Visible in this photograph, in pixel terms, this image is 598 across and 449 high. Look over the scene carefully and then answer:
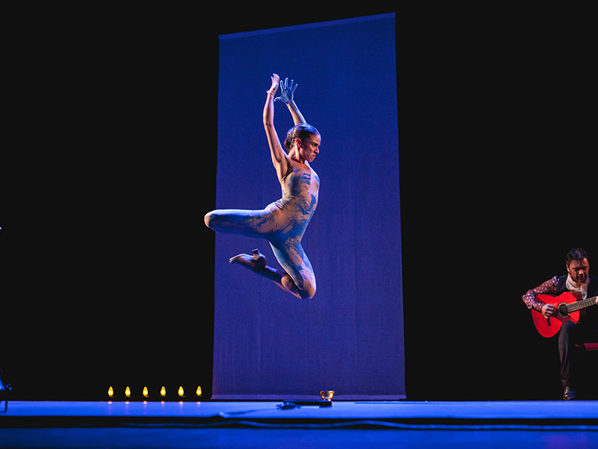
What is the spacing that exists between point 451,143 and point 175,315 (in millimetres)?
3066

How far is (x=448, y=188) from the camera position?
5.65 metres

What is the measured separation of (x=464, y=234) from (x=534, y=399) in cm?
148

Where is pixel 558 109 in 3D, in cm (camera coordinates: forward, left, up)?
(553, -229, 101)

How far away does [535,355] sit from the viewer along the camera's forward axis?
5.26 metres

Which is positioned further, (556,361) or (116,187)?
(116,187)

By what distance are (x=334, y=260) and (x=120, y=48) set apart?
3.14 meters

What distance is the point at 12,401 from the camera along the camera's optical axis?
15.6ft

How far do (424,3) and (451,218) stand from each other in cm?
200

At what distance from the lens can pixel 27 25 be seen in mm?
6190

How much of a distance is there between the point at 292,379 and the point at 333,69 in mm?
2961

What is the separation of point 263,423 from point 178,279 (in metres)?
3.32

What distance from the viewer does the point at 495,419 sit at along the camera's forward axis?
110 inches

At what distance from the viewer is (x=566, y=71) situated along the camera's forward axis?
5.55 m

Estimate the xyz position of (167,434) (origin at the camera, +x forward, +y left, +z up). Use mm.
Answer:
(2843, 594, -949)

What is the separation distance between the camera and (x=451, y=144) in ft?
18.7

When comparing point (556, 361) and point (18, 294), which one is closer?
point (556, 361)

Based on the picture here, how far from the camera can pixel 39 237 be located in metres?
6.29

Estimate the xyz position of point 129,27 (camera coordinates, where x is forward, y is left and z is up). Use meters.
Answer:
(6.25, 1.68, 1.96)

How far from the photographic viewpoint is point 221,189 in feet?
20.2
